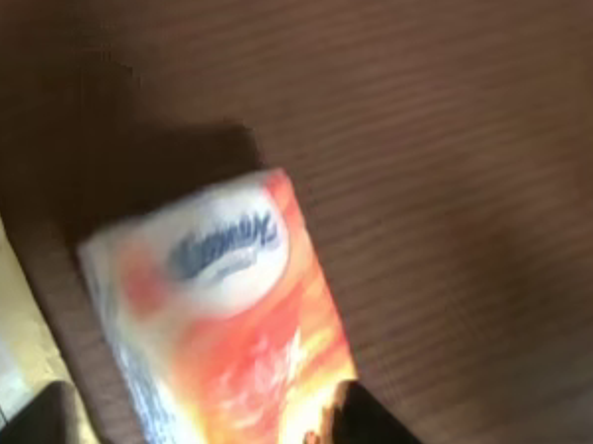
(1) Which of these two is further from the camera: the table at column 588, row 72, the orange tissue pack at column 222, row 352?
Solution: The table
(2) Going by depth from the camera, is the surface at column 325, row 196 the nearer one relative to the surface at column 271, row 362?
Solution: No
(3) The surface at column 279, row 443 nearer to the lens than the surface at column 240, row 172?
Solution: Yes
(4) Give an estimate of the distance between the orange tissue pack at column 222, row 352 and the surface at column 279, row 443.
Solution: 25 mm
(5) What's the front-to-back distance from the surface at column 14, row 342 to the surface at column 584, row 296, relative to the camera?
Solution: 100 mm
